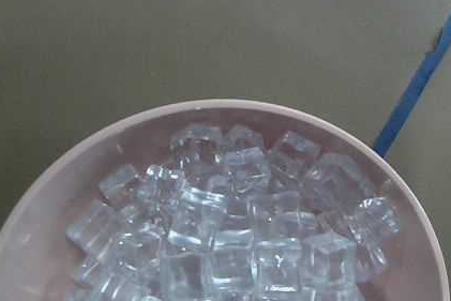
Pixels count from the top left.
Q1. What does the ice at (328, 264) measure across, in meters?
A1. Around 0.027 meters

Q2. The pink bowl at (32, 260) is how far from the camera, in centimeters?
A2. Around 23.4 centimeters

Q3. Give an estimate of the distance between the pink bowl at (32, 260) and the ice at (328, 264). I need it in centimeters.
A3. Around 14.3 centimeters

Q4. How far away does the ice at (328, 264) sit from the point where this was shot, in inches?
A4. Around 9.8 inches

